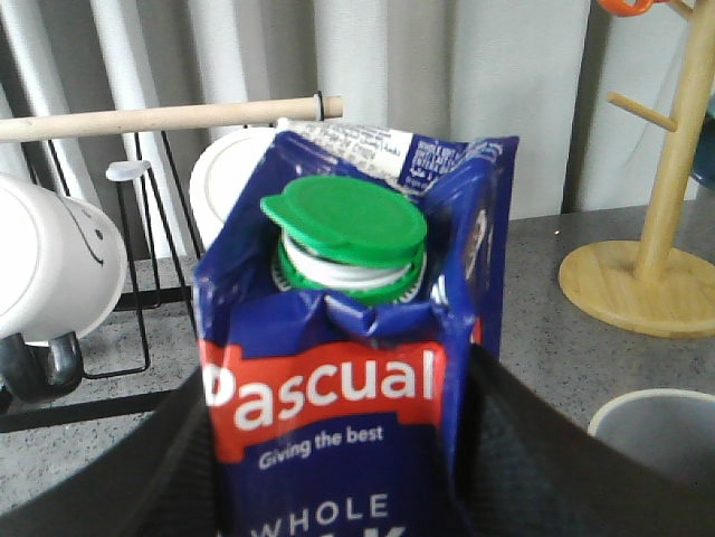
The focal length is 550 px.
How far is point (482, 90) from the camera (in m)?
0.523
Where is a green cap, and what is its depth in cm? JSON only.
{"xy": [353, 220], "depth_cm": 9.5}
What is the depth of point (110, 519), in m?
0.061
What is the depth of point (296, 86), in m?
0.513
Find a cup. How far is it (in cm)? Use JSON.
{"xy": [63, 267], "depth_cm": 27.3}
